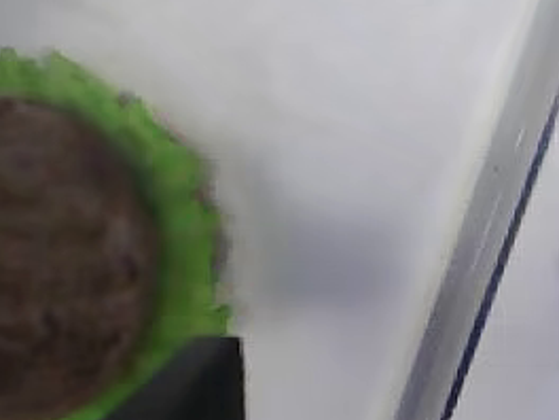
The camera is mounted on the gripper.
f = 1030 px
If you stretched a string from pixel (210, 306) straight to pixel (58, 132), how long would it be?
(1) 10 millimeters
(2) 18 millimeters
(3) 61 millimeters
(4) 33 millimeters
3

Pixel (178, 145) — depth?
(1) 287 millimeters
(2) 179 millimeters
1

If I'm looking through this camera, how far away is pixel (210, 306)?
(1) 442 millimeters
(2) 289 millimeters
2

